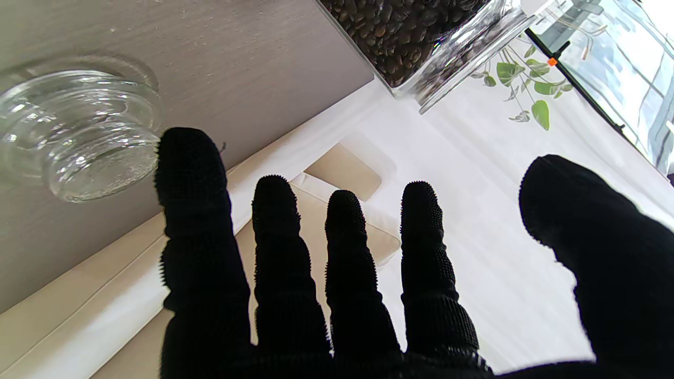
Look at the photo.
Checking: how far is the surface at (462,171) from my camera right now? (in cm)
61.6 centimeters
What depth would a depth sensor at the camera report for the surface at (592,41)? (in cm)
130.3 centimeters
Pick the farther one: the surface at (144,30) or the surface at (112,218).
the surface at (112,218)
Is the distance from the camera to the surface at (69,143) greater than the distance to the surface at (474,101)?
no
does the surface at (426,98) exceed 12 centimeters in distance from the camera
yes
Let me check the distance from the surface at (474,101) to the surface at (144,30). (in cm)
72.5 centimeters
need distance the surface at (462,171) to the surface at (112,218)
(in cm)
59.9 centimeters
